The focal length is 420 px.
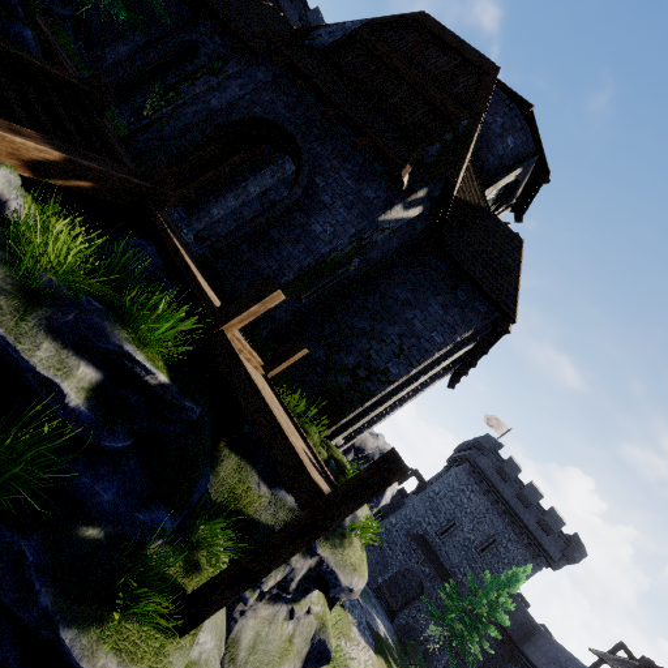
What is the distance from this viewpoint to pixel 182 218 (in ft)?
43.0

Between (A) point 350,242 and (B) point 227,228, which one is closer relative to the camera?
(A) point 350,242

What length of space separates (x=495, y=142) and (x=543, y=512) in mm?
35513

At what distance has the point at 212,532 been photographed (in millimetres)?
5549

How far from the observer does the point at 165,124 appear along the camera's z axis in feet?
35.4

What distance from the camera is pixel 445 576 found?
38.1 metres

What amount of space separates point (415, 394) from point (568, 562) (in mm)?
32807

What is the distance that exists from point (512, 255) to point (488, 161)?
12.0ft

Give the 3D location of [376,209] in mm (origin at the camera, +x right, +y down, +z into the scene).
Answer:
(944, -2861, 9465)

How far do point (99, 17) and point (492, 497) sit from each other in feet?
146

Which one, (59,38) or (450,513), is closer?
(59,38)

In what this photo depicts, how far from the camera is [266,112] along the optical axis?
1071 centimetres

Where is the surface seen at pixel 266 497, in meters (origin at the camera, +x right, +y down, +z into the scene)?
(-1.32, 3.13, 8.15)

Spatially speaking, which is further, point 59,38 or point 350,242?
point 59,38

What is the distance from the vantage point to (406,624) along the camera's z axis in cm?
3740

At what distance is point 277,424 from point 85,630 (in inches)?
108

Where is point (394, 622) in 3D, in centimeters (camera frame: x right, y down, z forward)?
(499, 2436, 3732)

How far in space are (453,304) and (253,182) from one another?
25.3 feet

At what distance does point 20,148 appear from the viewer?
16.7ft

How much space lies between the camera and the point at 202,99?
36.0 feet

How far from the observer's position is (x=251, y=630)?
26.5 feet

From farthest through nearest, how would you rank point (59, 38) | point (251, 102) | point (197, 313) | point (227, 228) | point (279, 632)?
point (227, 228)
point (59, 38)
point (251, 102)
point (279, 632)
point (197, 313)

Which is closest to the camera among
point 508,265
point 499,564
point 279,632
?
point 279,632
